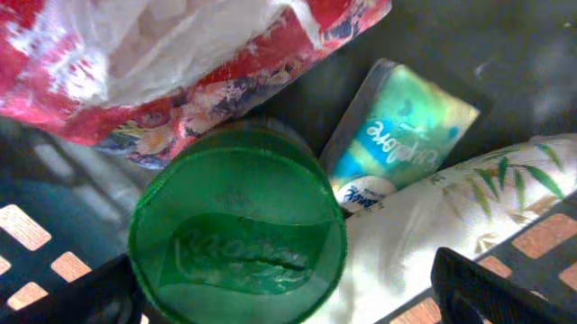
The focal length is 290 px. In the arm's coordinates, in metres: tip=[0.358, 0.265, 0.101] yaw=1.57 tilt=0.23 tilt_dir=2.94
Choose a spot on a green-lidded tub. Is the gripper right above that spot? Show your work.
Green-lidded tub: pixel (240, 229)
Spot straight below the gripper: (286, 265)
Offset right in the image ~ -0.014 m
Offset up in the image ~ 0.016 m
Image right, in the arm's axes = (cos(yaw), sin(yaw)) = (cos(1.57), sin(1.57)) = (0.001, 1.000)
Image up, in the arm's axes = (-sin(yaw), cos(yaw)) = (-1.000, 0.001)
Move = offset right * image right + offset up * image up = -0.014 * (0.001, 1.000) + 0.016 * (-1.000, 0.001) = (-0.016, -0.014) m
Goal = tip + move = (0.358, 0.265) + (-0.016, -0.014) = (0.342, 0.251) m
Length of the move = sqrt((-0.016)**2 + (-0.014)**2) = 0.021 m
Lined up (within 0.02 m)? 0.021 >= 0.02, so no
